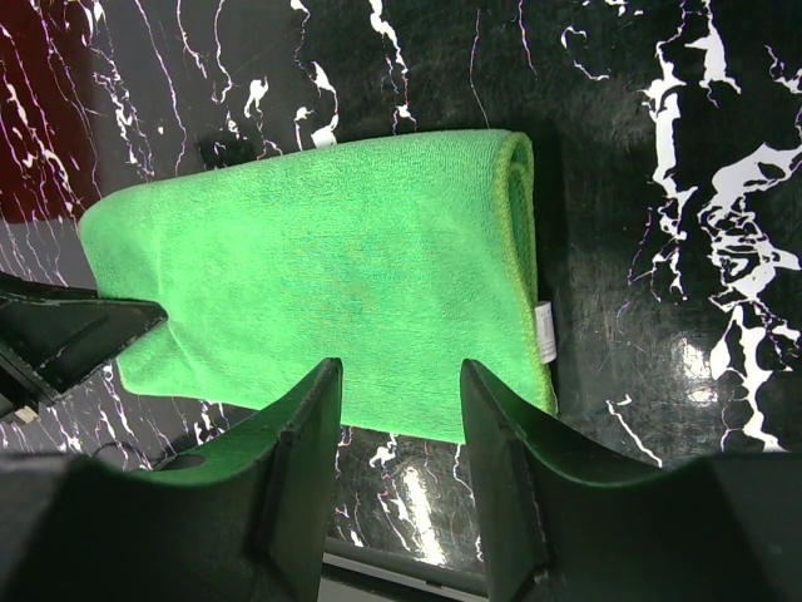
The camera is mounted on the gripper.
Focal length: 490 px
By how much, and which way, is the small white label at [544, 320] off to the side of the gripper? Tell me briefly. Something like 6.0 cm to the right.
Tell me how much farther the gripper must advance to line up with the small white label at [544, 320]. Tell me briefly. About 4.6 cm, forward only.
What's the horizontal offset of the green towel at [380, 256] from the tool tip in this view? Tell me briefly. That's 1.0 cm to the left.
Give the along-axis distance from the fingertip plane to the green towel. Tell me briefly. Still 7.9 cm.
